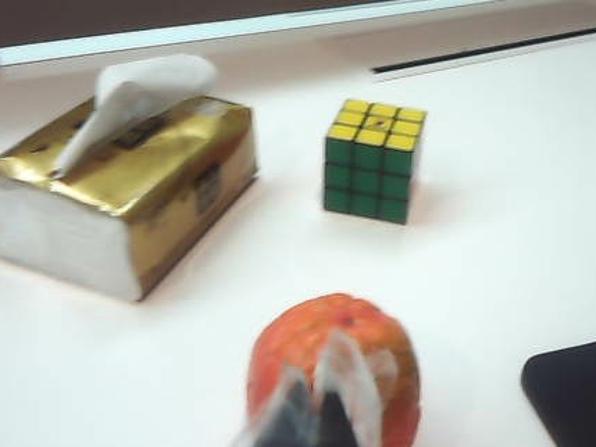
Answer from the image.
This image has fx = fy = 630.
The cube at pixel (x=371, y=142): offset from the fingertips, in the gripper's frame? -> 0.006 m right; 0.101 m down; 0.279 m forward.
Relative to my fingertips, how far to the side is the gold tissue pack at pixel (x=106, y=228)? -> 0.126 m left.
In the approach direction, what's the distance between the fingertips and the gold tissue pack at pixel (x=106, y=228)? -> 0.194 m.
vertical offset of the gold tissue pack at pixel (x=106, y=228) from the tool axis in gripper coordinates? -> 0.105 m down.
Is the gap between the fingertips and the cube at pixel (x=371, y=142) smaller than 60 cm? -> Yes.
